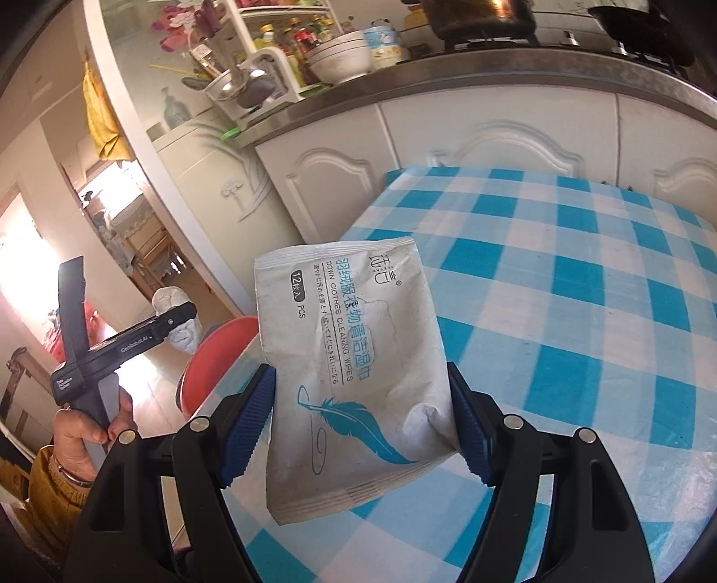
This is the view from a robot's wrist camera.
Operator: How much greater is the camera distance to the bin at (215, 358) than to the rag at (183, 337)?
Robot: approx. 0.245 meters
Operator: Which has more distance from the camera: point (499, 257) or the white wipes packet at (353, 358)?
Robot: point (499, 257)
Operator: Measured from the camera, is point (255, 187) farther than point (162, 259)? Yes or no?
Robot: no
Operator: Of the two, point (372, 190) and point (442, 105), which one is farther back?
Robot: point (372, 190)
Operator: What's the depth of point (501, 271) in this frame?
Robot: approx. 0.240 meters
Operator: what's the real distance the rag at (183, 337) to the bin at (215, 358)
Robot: approx. 0.280 meters
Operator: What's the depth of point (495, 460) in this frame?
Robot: approx. 0.063 meters
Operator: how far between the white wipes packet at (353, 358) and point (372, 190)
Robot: approx. 0.530 meters
